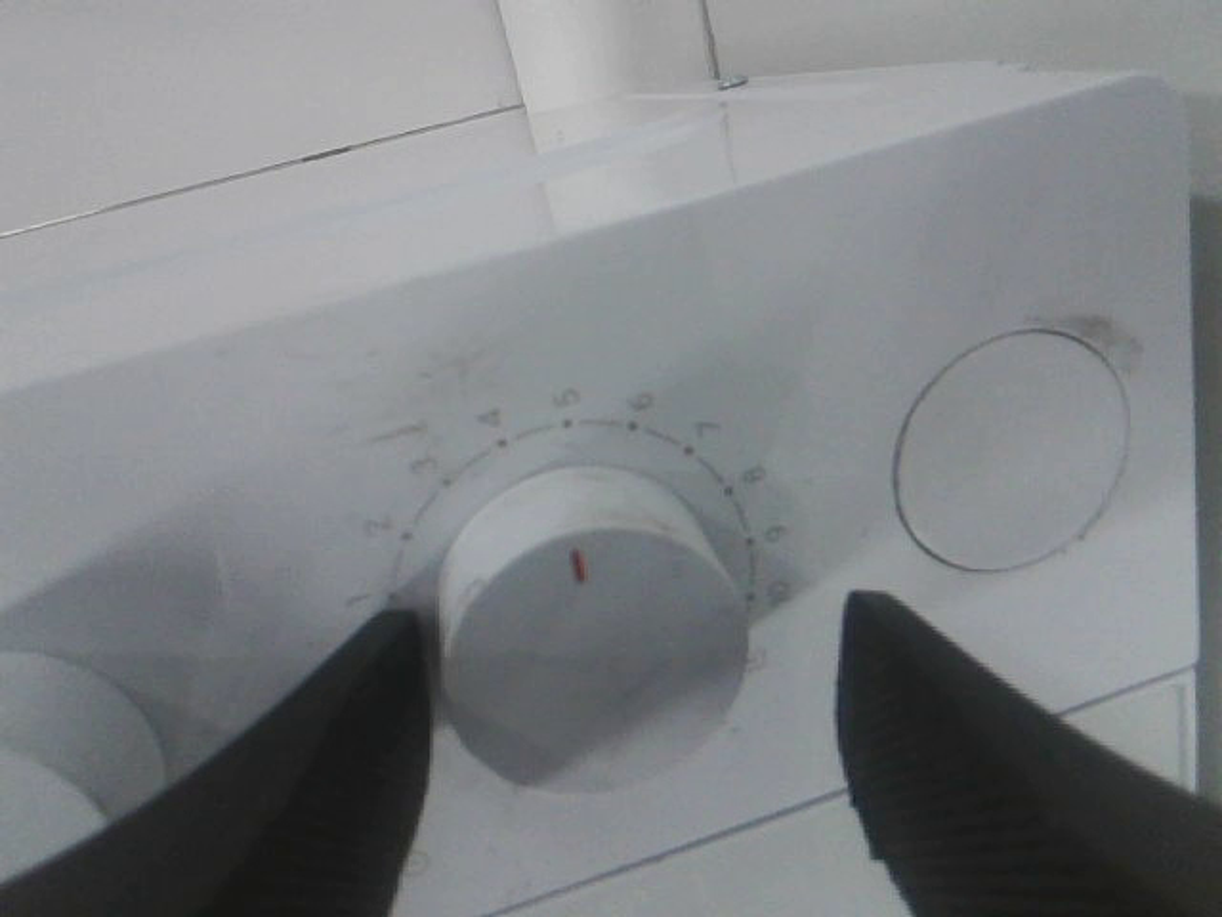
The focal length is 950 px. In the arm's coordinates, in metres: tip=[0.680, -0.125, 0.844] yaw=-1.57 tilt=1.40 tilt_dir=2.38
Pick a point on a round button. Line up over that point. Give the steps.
Round button: at (1012, 447)
Where the gripper would land: (613, 671)
Gap right in the picture: about -0.015 m, after correcting for the viewing angle (in raw pixels, the point is right of the landing spot)
Gap up in the picture: about 0.004 m
Picture right, in the arm's axes = (cos(yaw), sin(yaw)) = (cos(-1.57), sin(-1.57)) = (0.001, -1.000)
Picture up, in the arm's axes = (-sin(yaw), cos(yaw)) = (1.000, 0.001)
Move = gap right * picture right + gap up * picture up = -0.015 * (0.001, -1.000) + 0.004 * (1.000, 0.001) = (0.004, 0.015) m
New position = tip + move = (0.680, -0.125) + (0.004, 0.015) = (0.684, -0.110) m
Distance to move = sqrt(0.004^2 + 0.015^2) = 0.016 m
Already lined up (within 0.02 m)? 0.016 < 0.02, so yes
